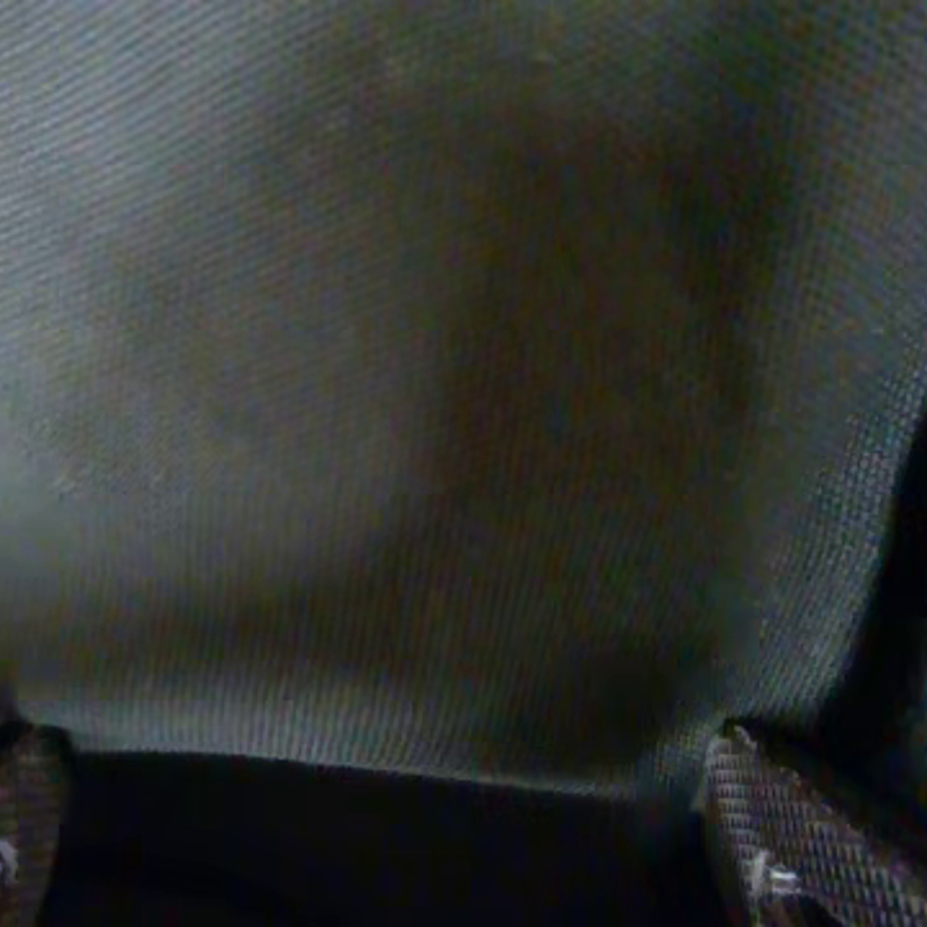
how to center the jaws on the garment seen at (454, 390)? left or right, up or down, how much
(in meters)
right: 0.008, up: 0.042

remaining TCP advance to the garment seen at (454, 390)? (in meters) Digits only.
0.009

